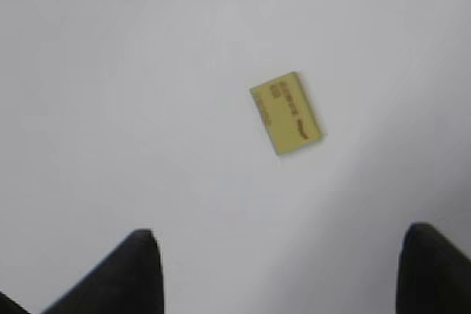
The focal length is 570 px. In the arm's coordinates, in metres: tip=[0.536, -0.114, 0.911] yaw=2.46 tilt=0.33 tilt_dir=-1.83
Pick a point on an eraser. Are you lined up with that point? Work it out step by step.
Eraser: at (285, 113)
Spot straight below the gripper: (317, 169)
Error right in the picture ≈ -0.012 m
Error up in the picture ≈ 0.025 m
Picture right, in the arm's axes = (cos(yaw), sin(yaw)) = (cos(2.46), sin(2.46)) = (-0.777, 0.630)
Picture up, in the arm's axes = (-sin(yaw), cos(yaw)) = (-0.630, -0.777)
Move = error right * picture right + error up * picture up = -0.012 * (-0.777, 0.630) + 0.025 * (-0.630, -0.777) = (-0.006, -0.027) m
Goal = tip + move = (0.536, -0.114) + (-0.006, -0.027) = (0.530, -0.141) m
Length of the move = sqrt((-0.006)^2 + (-0.027)^2) = 0.028 m
Lined up (within 0.02 m)? 0.028 >= 0.02, so no
